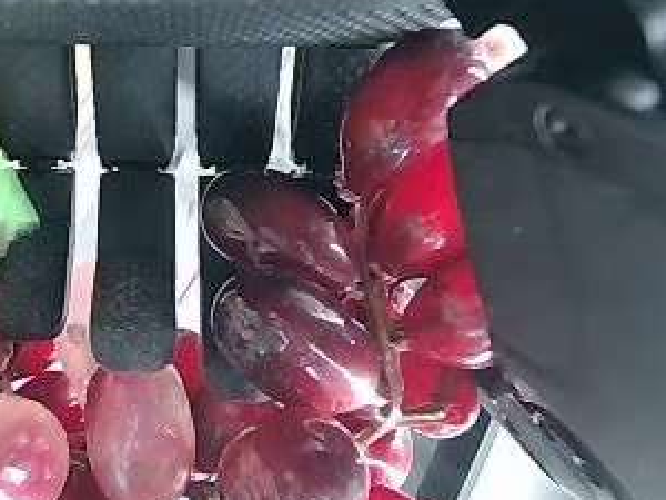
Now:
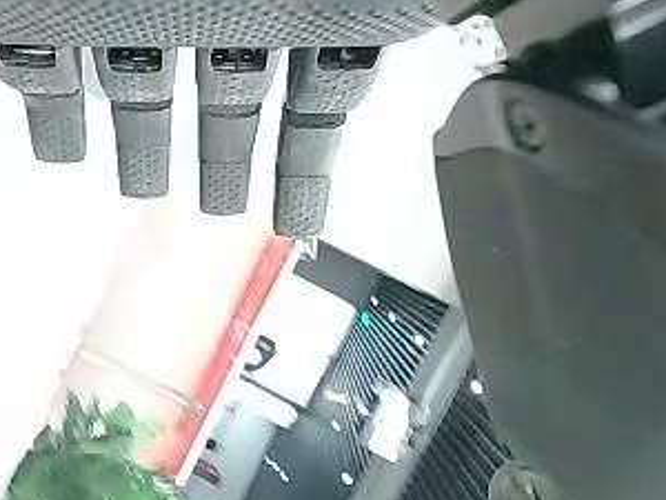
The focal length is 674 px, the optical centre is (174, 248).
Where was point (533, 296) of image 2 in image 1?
on the gripper
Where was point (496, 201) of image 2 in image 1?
on the gripper
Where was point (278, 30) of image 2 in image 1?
on the gripper
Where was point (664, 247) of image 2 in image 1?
on the gripper
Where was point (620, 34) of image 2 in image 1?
on the gripper
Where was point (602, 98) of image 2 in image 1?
on the gripper
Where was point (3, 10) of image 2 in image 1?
on the gripper
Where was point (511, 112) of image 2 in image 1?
on the gripper
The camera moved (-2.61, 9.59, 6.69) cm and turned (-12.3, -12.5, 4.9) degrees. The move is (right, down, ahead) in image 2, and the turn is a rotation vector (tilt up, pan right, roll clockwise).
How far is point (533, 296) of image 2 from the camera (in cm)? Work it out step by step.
Same point in image 1: it moves with the camera, so can't triangulate
Depth by eye ≈ 6.9 cm
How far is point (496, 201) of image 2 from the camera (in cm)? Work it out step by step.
Same point in image 1: it moves with the camera, so can't triangulate
Depth by eye ≈ 6.8 cm
